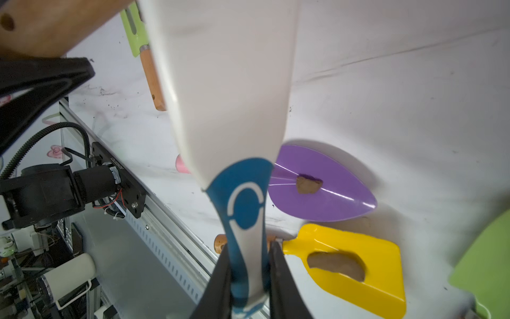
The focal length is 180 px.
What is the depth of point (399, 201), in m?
0.148
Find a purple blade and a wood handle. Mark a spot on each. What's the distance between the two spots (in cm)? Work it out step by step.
Purple blade: pixel (344, 200), depth ≈ 16.0 cm
Wood handle: pixel (146, 57), depth ≈ 24.3 cm
Difference in the image plane ≈ 27.8 cm
Depth difference = 24.3 - 16.0 = 8.3 cm
Straight-line distance = sqrt(difference in the image plane^2 + depth difference^2) = sqrt(27.8^2 + 8.3^2) = 29.0 cm
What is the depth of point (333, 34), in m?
0.150
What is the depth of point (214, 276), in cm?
6.3
